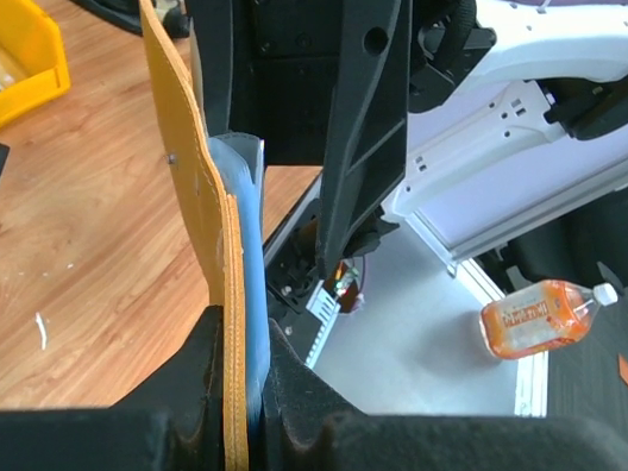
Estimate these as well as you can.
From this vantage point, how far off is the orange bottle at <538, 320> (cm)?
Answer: The orange bottle at <538, 320> sits about 80.7cm away.
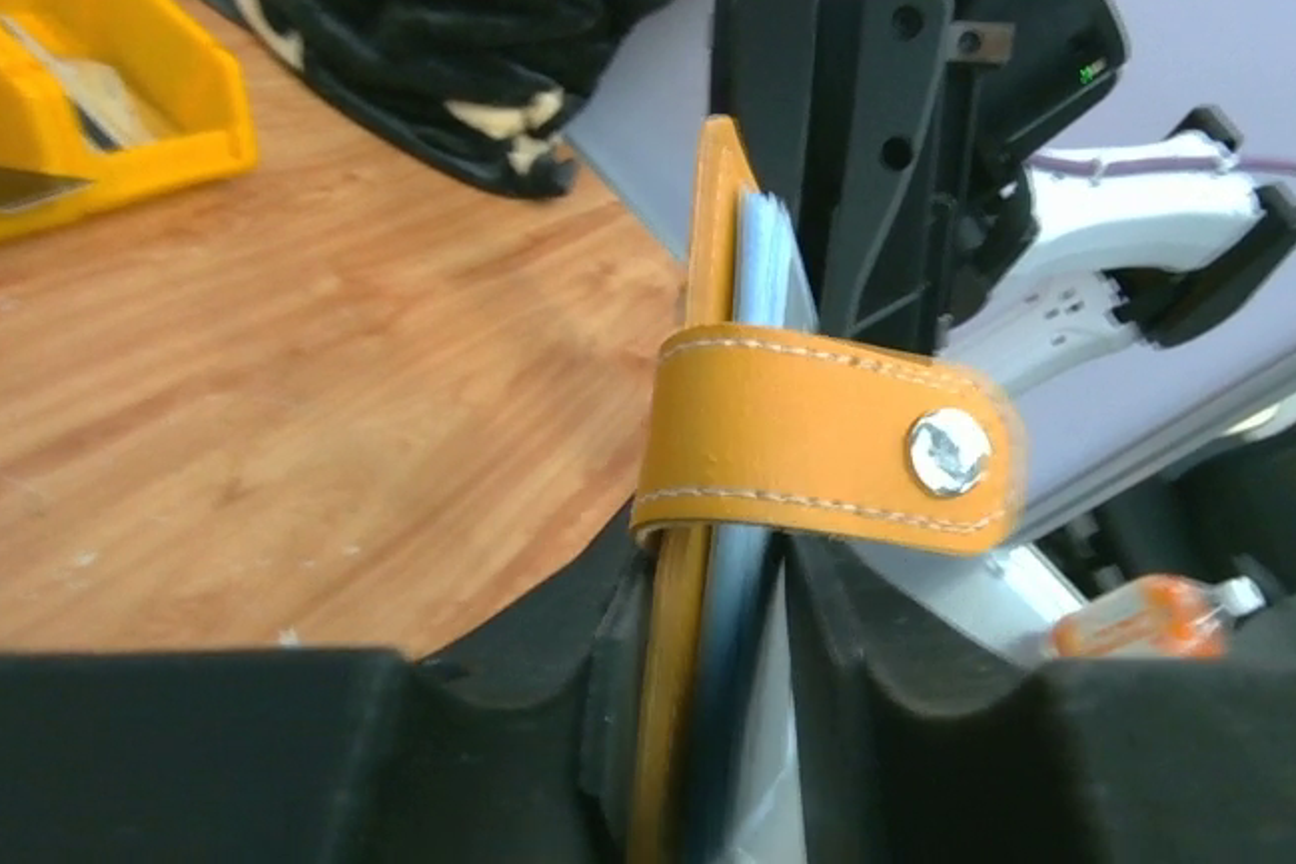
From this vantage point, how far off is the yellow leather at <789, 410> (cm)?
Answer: The yellow leather at <789, 410> sits about 10.5cm away.
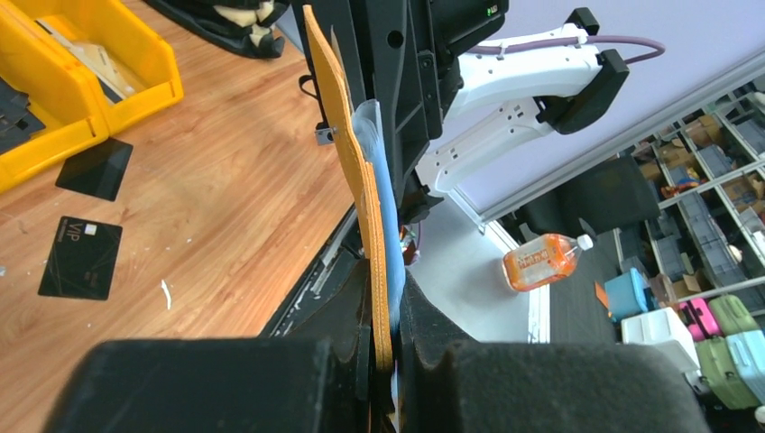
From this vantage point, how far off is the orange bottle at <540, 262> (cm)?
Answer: The orange bottle at <540, 262> sits about 86.8cm away.
